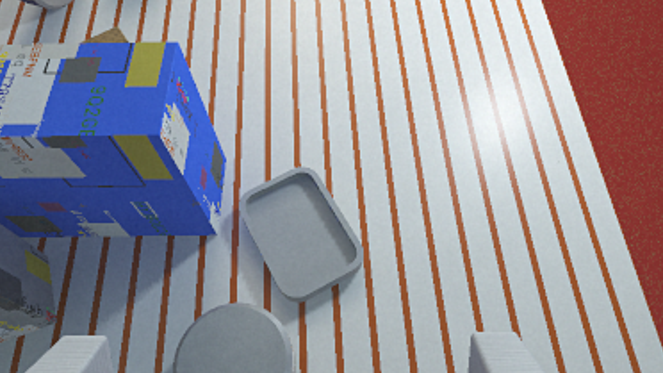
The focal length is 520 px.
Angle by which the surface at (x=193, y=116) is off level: 90 deg
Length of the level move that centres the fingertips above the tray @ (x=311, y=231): 162 millimetres
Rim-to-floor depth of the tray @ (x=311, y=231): 8 millimetres
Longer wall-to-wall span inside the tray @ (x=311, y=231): 97 millimetres
